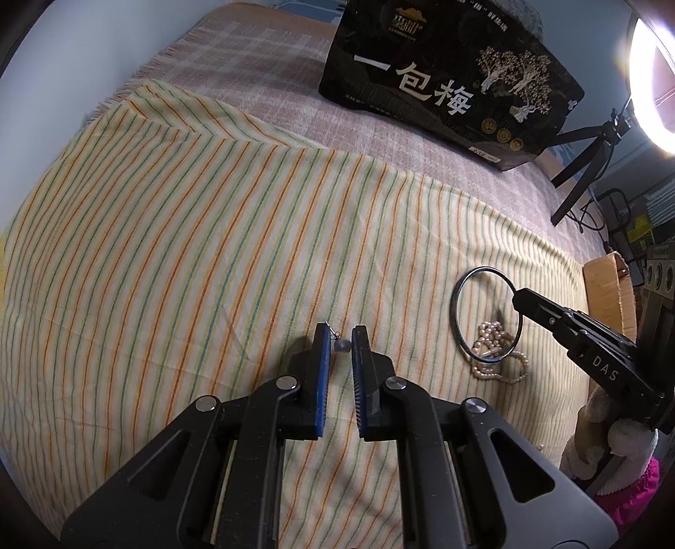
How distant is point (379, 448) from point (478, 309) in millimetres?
119

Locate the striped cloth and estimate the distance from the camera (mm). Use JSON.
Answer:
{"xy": [177, 262], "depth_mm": 116}

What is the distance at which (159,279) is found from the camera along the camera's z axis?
111 millimetres

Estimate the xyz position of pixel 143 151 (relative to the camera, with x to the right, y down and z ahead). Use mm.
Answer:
(-130, -77, 124)

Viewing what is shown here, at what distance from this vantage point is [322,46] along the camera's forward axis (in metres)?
0.227

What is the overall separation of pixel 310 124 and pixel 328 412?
19.2 cm

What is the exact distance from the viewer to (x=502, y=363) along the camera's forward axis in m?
0.165

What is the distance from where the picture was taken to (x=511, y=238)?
0.209 m

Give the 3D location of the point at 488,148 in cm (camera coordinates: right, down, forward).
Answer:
(15.5, -12.2, 21.6)

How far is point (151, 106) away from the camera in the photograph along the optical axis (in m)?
0.128

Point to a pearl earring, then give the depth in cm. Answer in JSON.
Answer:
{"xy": [341, 346], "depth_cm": 13.1}

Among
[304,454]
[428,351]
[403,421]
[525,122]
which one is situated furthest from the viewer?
[525,122]

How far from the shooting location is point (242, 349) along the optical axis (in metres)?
0.116

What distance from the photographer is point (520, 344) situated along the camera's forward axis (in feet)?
0.580

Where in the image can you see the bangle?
[484, 315]

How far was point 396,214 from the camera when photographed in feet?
0.554

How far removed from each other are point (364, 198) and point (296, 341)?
0.098 metres

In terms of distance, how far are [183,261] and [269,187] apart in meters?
0.065

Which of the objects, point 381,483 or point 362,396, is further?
point 381,483

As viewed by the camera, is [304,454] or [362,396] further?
[304,454]
